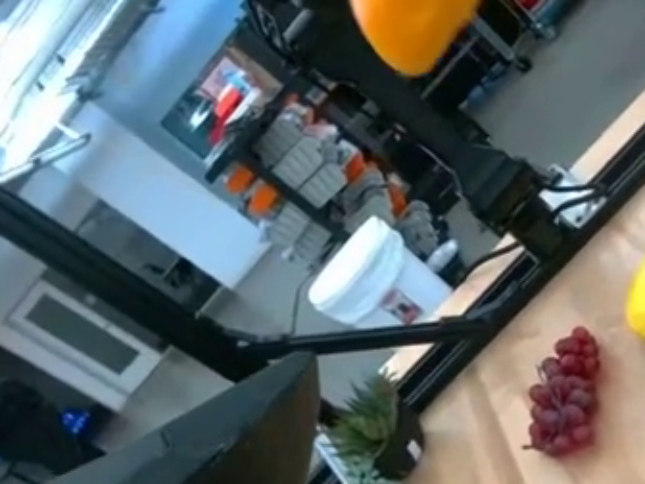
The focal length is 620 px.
The spot at pixel (492, 37) vs the spot at pixel (141, 156), which is nearer the lens?
Answer:
The spot at pixel (492, 37)
How far away from the viewer does the spot at pixel (304, 454) sit in inches? Round it.
Answer:
4 in
Who's farther from the camera here, the spot at pixel (367, 419) or the spot at pixel (98, 81)?
Answer:
The spot at pixel (98, 81)
